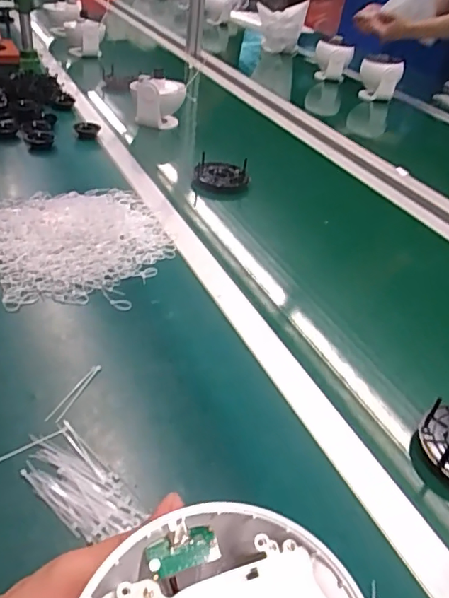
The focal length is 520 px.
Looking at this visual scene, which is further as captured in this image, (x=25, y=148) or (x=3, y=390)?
(x=25, y=148)

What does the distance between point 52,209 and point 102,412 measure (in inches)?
14.57

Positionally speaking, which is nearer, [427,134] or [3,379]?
[3,379]

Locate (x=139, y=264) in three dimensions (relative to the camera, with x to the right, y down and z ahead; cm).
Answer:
(-11.3, -4.5, 68.0)

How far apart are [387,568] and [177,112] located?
0.986 metres

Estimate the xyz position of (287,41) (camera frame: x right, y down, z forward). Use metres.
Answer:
(0.218, -0.904, 1.842)

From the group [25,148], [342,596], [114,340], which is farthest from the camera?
[25,148]

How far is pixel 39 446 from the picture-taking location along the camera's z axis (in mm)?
441

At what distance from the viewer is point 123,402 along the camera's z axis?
0.494 metres

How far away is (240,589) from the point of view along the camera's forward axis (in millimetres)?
199

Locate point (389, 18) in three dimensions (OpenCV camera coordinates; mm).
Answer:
(466, -793, 1497)

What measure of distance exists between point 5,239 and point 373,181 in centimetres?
68.9

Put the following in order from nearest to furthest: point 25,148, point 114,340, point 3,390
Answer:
point 3,390
point 114,340
point 25,148

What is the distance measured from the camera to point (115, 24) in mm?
2022

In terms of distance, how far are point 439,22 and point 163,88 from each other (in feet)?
2.814

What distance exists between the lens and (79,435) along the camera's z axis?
1.510ft

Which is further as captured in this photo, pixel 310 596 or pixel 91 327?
pixel 91 327

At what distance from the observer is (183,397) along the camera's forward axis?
0.514 meters

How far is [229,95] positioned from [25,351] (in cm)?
109.8

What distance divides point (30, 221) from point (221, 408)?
1.286 feet

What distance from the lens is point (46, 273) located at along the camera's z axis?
63.1cm

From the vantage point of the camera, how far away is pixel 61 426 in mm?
459

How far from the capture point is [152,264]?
685 mm
